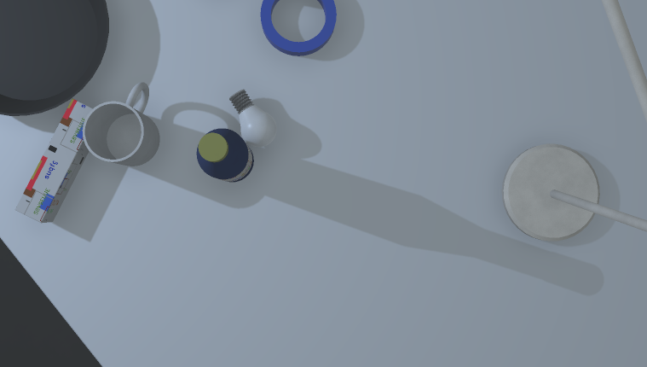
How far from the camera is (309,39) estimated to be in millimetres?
907

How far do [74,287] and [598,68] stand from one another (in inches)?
31.27

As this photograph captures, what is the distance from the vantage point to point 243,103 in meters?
0.89

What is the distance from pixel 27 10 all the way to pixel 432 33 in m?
0.56

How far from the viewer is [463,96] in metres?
0.94

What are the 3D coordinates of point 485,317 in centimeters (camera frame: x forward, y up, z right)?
(93.3, -18.7, 22.5)

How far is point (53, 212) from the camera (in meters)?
0.89

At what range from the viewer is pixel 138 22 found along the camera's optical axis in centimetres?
92.0

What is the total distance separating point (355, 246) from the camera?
3.041 ft

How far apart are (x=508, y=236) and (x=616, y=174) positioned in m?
0.18

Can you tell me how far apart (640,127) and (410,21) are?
35.9 cm

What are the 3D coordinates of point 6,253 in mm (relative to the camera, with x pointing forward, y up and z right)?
(1603, -171, -772)

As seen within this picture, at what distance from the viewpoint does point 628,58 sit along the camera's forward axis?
592mm

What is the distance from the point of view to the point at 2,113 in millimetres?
864

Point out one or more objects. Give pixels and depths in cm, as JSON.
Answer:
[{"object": "bottle", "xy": [225, 155], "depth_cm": 70.0}, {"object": "box", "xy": [56, 166], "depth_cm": 86.6}, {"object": "bulb", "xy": [253, 120], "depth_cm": 87.8}]
